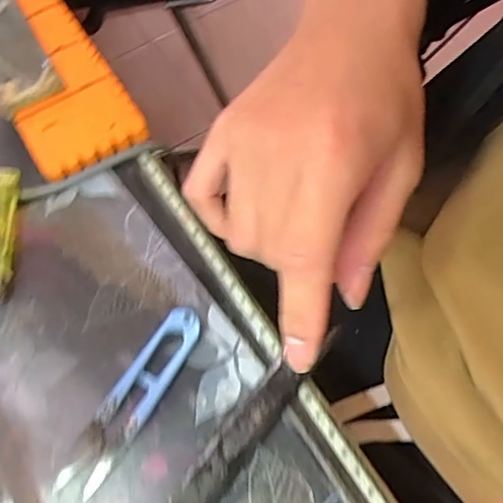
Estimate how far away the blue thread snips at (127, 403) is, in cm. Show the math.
Edges: (189, 306), (59, 494)
Physical span: about 11.5 cm
Apparent span = sqrt((189 - 59)^2 + (494 - 306)^2) = 229 px
Focal length: about 530 px
Depth = focal length * physical span / apparent span = 530 * 11.5 / 229 = 26.6 cm
